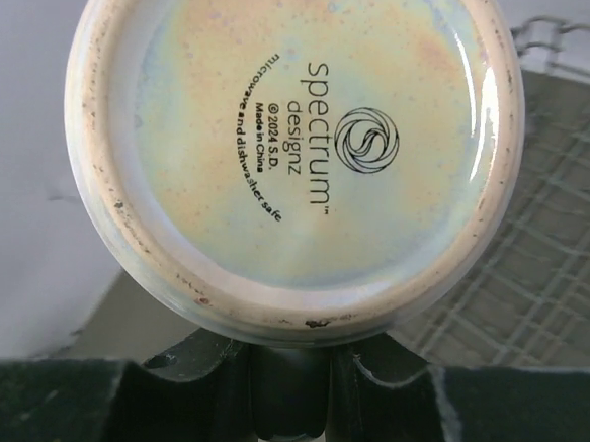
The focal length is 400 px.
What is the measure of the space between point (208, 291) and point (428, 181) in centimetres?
4.6

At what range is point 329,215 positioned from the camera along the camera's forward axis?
7.4 centimetres

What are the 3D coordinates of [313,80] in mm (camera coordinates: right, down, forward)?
(3, -26, 73)

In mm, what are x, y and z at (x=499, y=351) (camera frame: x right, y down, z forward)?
(198, 126, 374)

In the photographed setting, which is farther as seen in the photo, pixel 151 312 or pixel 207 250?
pixel 151 312

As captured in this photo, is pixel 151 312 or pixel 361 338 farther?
pixel 151 312

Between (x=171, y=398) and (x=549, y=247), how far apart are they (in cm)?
44.0

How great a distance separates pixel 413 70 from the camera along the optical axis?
0.241ft

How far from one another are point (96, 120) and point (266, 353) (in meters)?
0.056

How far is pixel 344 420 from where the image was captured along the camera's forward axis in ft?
0.230

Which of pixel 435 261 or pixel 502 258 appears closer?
pixel 435 261

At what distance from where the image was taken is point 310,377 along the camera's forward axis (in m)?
0.087

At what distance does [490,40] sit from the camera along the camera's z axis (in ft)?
0.245

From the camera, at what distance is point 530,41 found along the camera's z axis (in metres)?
0.423

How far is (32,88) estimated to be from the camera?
0.500 meters

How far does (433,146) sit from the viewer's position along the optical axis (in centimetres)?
7.6

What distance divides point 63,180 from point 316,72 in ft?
1.990

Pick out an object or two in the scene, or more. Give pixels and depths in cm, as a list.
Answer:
- handle (290, 385): 8.7 cm
